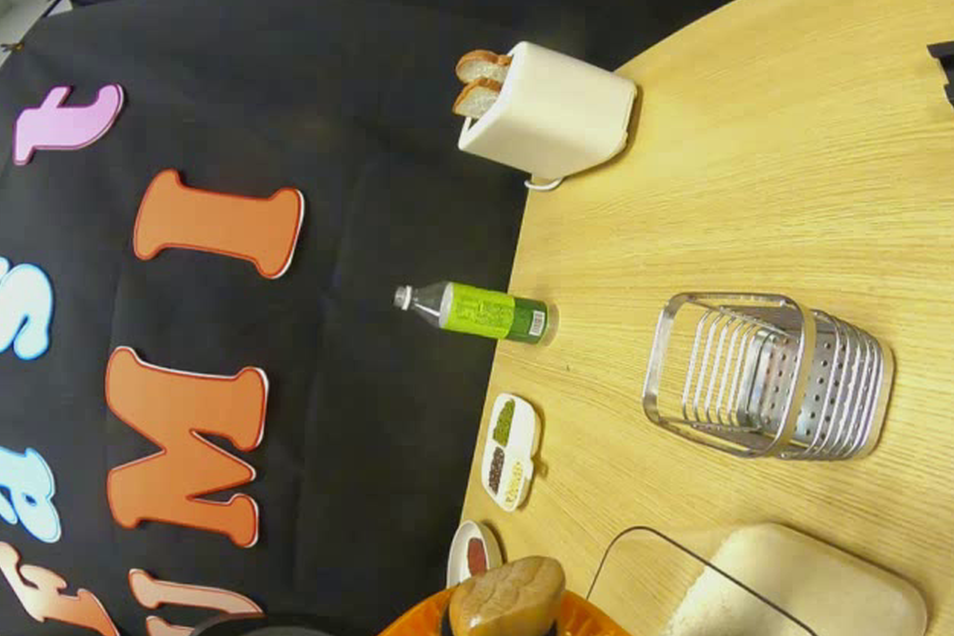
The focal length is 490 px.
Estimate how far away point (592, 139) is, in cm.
45.4
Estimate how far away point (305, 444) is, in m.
0.801
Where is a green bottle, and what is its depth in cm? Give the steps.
Position in the image: (464, 308)
Opposite edges: (396, 297), (547, 322)
Apparent span = √((547 − 396)² + (322 − 297)²) = 153 px
True span ≈ 19.2 cm
Depth = focal length × true span ÷ apparent span = 490 × 19.2 ÷ 153 = 61.5 cm
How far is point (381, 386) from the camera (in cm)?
82.6
